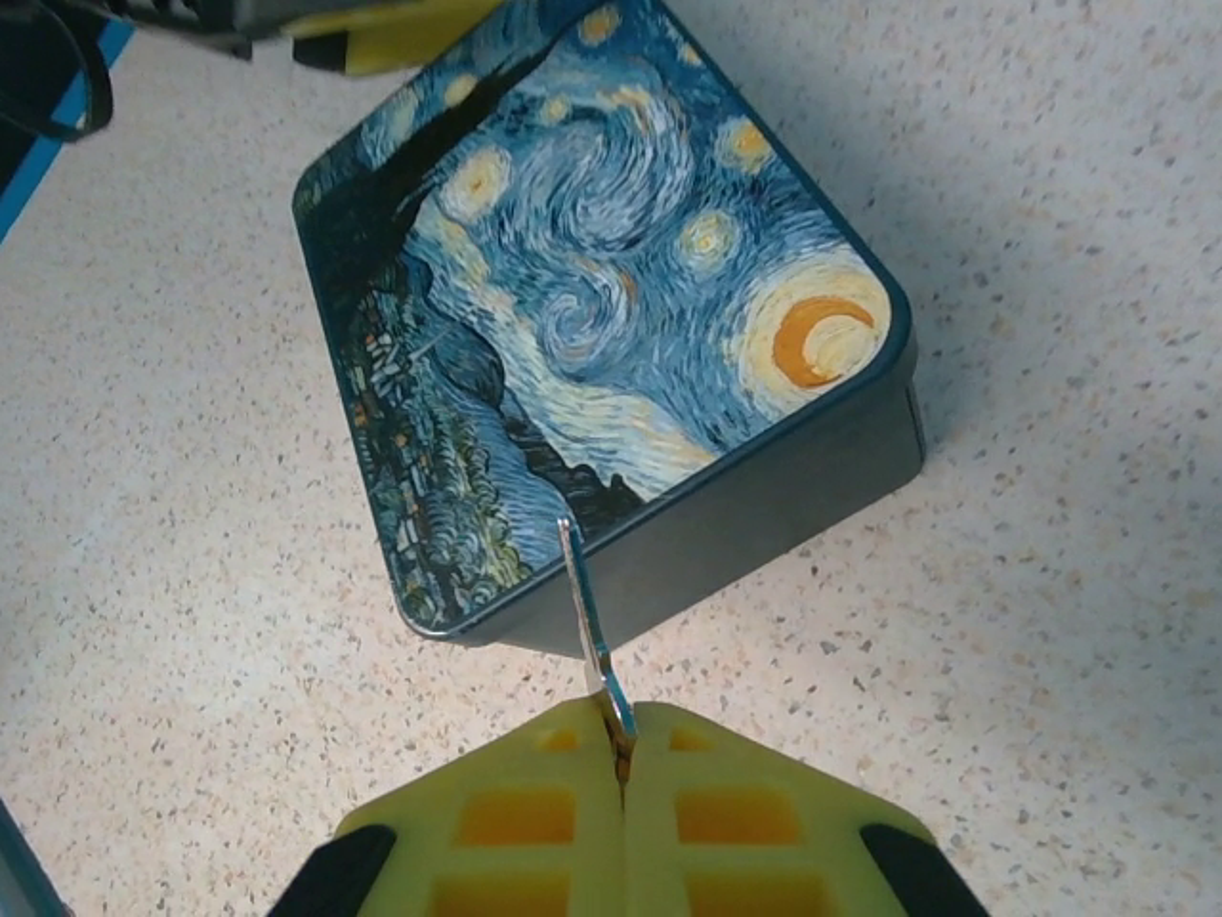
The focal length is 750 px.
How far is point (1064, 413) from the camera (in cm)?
19.3
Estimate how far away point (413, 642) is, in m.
0.26
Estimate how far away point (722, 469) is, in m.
0.15
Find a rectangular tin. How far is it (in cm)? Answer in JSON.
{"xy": [611, 325], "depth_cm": 17.0}
